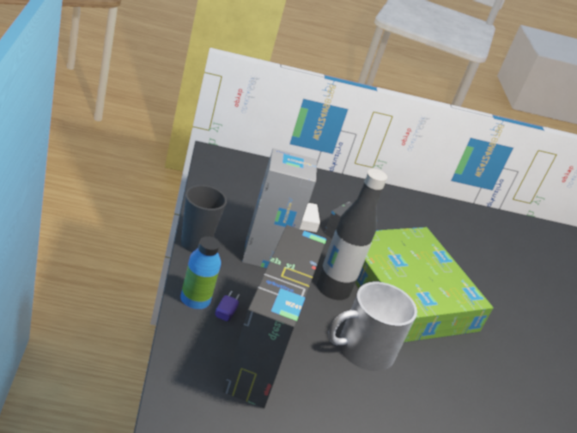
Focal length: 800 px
Input: dist the charger at pixel 227,307 to the cup at pixel 199,216?
Output: roughly 0.5 feet
Input: From where this photo was taken, how far away is the point at 398,253?
Output: Roughly 4.5 feet.
Input: Is the point at 136,315 more remote from the camera than the bottle at pixel 202,274? (Y/N)
Output: Y.
Input: Could you estimate how far the box at pixel 426,283 is from the camera?
Output: It's roughly 4.3 feet from the lens.
Input: How far off is the cup at pixel 199,216 from whoever took this picture?
Output: It's roughly 4.2 feet from the lens.
Input: Give me the range from the camera to the charger at pixel 227,307.
Output: Its depth is about 4.0 feet.
Input: What depth does the camera see the point at 460,321 at?
Output: Looks like 4.3 feet.
